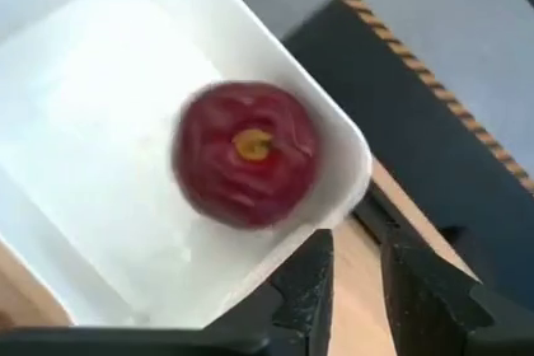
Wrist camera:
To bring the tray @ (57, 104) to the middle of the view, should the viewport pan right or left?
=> left
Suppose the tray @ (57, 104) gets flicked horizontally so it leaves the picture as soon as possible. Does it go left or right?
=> left
